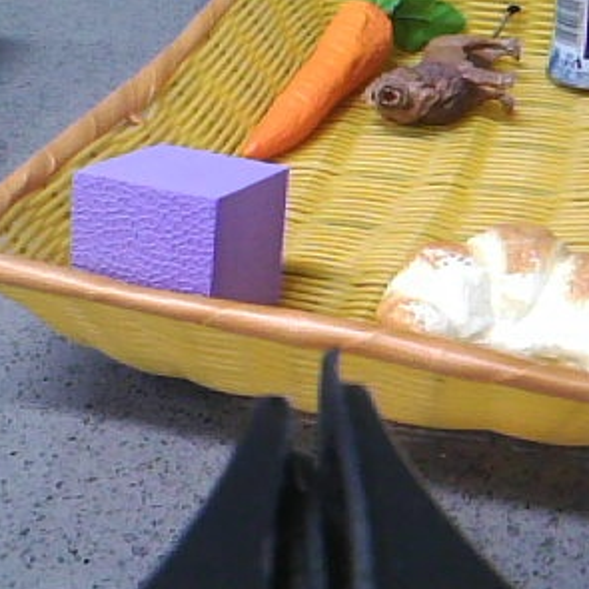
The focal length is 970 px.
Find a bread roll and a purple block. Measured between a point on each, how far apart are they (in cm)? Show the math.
Bread roll: pixel (512, 290), depth ≈ 33.3 cm
Purple block: pixel (166, 216), depth ≈ 33.9 cm
Difference in the image plane ≈ 12.1 cm
Depth difference = 33.9 - 33.3 = 0.6 cm
Distance = √(difference in the image plane² + depth difference²) = √(12.1² + 0.6²) = 12.1 cm
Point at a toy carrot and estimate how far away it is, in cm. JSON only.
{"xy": [392, 10], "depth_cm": 57.7}
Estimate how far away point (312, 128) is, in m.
0.521
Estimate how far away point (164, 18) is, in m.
0.721
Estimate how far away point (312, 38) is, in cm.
59.8
